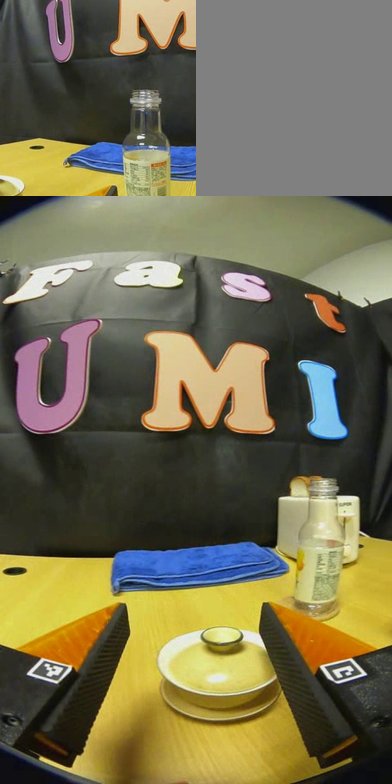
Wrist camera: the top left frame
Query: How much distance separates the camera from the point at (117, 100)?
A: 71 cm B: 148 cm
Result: A
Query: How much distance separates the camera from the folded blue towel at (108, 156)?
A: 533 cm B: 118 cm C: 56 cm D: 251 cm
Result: C
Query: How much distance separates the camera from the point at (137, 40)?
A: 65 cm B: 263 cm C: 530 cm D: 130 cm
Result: A
